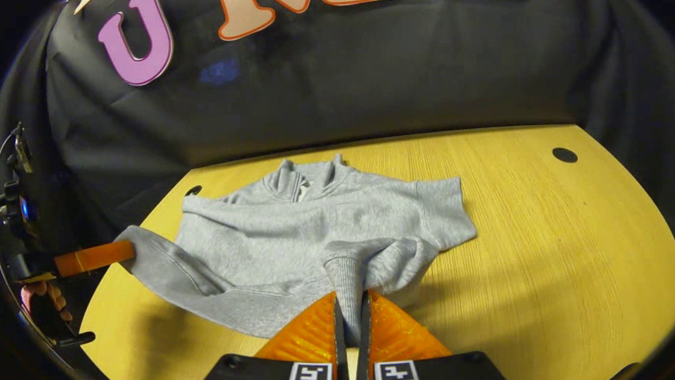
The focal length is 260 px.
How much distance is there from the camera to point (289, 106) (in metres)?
0.51

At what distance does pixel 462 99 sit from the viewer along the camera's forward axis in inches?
17.49

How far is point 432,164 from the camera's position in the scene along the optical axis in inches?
17.77

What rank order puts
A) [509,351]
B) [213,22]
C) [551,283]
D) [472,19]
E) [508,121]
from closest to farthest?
[509,351]
[551,283]
[472,19]
[213,22]
[508,121]

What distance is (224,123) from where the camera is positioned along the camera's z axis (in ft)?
1.82

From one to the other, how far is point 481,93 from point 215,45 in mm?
582

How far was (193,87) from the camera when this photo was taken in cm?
48.3

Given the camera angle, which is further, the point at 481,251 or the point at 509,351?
the point at 481,251

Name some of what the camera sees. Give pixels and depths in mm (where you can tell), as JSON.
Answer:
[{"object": "ribbed cuff", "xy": [346, 273]}, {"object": "table", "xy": [554, 253], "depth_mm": 224}, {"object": "sweatshirt", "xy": [290, 238], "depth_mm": 328}]

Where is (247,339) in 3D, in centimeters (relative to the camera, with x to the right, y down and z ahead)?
(-10.9, 19.8, 22.9)

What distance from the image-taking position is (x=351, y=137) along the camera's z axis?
0.55 meters

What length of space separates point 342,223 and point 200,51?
51.7cm

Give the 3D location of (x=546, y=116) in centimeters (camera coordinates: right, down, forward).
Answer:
(49.8, -20.2, 41.9)

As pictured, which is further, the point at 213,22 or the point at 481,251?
the point at 213,22

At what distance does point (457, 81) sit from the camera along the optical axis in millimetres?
419

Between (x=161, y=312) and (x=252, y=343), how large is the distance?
0.18 metres

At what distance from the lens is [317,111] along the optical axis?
51.4 cm

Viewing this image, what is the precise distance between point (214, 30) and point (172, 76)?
0.17 m
